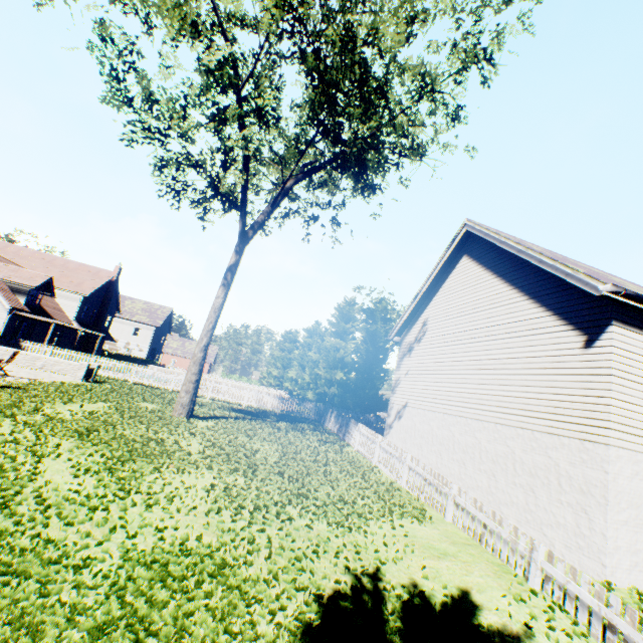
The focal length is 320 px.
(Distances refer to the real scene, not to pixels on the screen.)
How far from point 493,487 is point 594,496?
277cm

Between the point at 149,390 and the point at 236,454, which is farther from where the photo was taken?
the point at 149,390

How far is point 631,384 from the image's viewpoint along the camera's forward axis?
726cm

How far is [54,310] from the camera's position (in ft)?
106

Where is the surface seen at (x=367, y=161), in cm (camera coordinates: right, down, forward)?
(275, -963, 1931)

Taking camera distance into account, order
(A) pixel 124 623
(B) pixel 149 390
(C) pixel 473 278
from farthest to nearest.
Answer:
(B) pixel 149 390
(C) pixel 473 278
(A) pixel 124 623

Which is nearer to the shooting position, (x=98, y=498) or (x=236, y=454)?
(x=98, y=498)

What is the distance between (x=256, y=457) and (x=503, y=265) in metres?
10.4

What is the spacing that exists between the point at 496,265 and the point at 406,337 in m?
6.10

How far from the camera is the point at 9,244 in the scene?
38.7 meters

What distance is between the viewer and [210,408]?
1869 centimetres

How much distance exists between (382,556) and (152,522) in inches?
152

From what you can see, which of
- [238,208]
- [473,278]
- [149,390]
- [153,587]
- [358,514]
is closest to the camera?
[153,587]

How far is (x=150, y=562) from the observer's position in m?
4.08

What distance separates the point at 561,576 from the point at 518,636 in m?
1.28

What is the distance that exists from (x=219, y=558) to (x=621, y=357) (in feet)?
29.7

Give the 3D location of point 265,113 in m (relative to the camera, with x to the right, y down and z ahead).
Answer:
(-2.73, -10.20, 15.73)

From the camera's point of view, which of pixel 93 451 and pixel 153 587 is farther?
pixel 93 451

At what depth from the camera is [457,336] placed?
41.5ft

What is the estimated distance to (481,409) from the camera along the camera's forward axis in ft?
34.3

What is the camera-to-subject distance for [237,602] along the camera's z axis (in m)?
3.73

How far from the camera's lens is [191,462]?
7.76 metres

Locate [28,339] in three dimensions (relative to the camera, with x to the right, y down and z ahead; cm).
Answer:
(-2586, 155, 2839)
